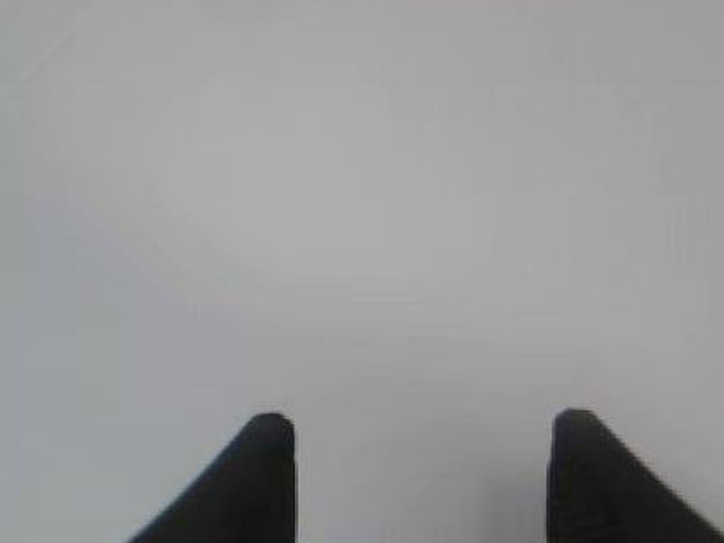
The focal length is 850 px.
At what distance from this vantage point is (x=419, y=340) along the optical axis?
13.90 inches

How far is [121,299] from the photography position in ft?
1.185

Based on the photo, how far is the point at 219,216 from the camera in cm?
35.9

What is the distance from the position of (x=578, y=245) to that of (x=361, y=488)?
5.32 inches

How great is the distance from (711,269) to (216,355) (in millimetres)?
209

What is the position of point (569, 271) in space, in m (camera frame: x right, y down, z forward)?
(0.087, 0.000, 0.350)

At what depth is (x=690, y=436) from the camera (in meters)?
0.346

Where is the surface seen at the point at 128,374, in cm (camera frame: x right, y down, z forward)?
(-9.7, 4.3, 36.0)

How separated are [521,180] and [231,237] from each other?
12.4cm

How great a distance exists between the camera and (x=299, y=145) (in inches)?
14.10

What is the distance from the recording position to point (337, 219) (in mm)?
356

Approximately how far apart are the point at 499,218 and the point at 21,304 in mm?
202

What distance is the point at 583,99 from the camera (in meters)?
0.351

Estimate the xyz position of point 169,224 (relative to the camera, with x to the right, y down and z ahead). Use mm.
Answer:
(-80, -20, 361)

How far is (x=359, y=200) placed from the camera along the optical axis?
0.356 meters

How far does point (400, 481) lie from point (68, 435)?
0.139 meters

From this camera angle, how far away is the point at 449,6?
1.168 ft

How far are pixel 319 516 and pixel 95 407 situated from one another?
0.103 metres
